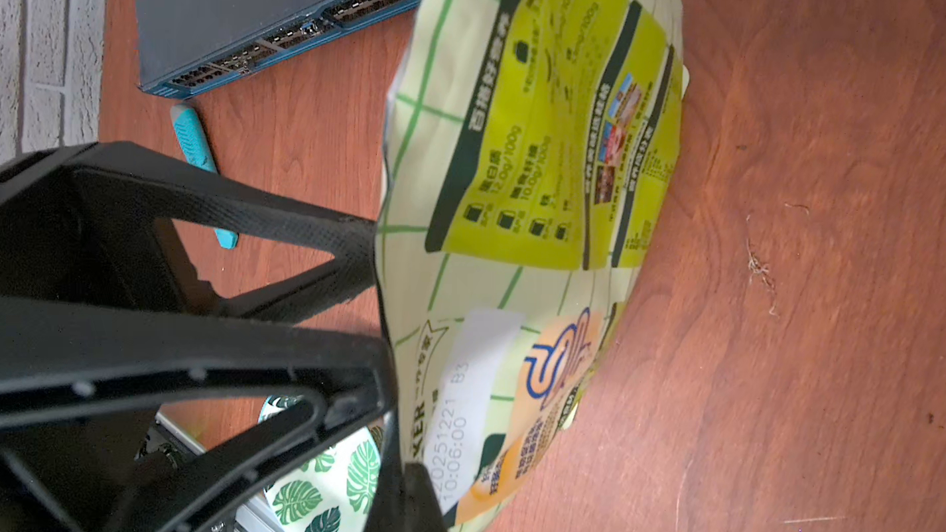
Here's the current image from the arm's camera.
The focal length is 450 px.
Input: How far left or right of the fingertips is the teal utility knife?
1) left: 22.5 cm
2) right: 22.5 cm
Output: 1) left: 22.5 cm
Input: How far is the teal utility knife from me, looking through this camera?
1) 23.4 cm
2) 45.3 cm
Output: 2) 45.3 cm
